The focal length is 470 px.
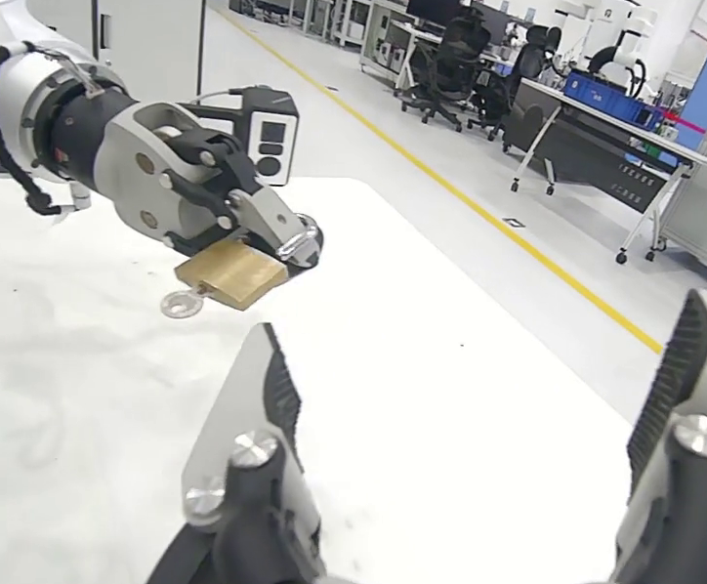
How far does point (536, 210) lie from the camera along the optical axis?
2.942 m

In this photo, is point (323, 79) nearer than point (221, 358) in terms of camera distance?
No

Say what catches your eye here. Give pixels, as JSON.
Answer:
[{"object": "key", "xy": [183, 302]}]

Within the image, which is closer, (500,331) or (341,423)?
(341,423)

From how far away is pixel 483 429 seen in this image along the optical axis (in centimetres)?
37.2

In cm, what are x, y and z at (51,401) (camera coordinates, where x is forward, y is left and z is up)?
(35.6, 20.9, -7.7)

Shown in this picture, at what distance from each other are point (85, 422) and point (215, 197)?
0.198 meters

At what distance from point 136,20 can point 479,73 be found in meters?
3.511

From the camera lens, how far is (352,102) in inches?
171.52

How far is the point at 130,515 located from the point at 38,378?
0.144 metres

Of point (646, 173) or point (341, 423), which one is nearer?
point (341, 423)

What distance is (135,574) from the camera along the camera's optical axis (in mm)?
263

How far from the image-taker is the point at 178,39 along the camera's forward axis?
2.364 m

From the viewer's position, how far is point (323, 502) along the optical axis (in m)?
0.306

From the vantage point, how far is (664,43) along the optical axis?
195.48 inches

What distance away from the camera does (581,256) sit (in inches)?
96.45

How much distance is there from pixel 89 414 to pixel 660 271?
9.623 feet

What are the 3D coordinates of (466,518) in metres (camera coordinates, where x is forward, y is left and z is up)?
(0.304, -0.078, -0.156)
